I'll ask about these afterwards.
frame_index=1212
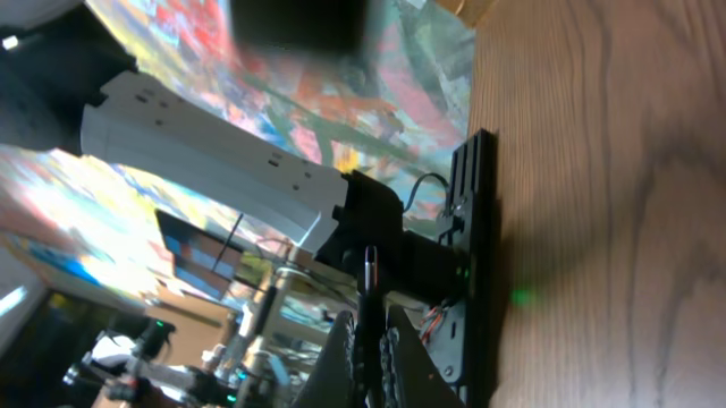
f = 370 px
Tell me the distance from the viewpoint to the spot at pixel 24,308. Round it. 378 cm
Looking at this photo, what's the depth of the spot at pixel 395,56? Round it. 88 cm
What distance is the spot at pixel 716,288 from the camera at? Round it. 19 cm
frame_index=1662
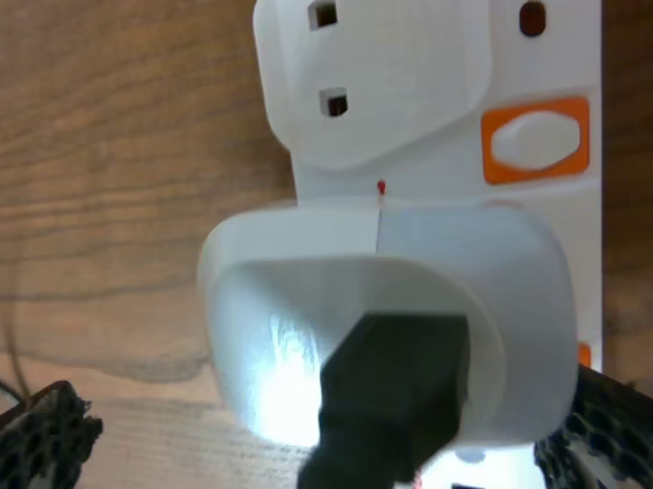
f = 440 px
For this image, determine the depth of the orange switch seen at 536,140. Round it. 9 cm
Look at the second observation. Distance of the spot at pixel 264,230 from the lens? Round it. 8 cm
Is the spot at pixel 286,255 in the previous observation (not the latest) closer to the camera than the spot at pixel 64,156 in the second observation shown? No
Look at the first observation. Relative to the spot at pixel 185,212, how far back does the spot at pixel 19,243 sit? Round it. 136 cm
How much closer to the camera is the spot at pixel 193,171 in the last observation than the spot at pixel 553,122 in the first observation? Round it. 24 cm
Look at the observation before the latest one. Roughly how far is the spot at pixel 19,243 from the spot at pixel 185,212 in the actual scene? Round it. 255 cm
